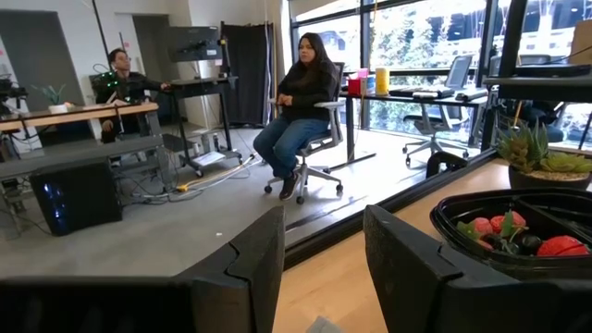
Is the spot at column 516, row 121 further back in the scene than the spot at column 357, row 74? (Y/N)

N

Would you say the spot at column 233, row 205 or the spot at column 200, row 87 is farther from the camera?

The spot at column 200, row 87 lies farther out.

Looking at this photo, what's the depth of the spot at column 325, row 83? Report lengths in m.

It's 2.18 metres away.

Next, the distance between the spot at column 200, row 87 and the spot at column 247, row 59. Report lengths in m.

It's about 1.13 metres.

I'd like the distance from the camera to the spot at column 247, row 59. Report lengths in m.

I'd estimate 3.99 metres.

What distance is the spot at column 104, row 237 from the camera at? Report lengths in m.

2.16 metres or so.

